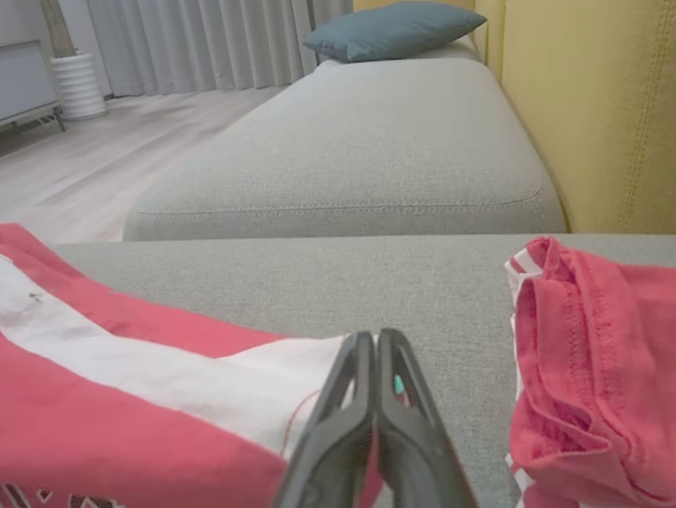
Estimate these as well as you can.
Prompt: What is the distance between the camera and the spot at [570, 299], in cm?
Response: 18.3 centimeters

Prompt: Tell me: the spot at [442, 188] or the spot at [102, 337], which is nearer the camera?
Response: The spot at [102, 337]

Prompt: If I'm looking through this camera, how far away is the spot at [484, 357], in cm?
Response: 22.7 centimeters

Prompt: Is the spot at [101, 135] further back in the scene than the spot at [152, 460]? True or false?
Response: True

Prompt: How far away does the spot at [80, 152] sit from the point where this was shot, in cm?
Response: 247.3 centimeters

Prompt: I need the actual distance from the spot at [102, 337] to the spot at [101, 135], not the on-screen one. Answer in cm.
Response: 291.3 centimeters

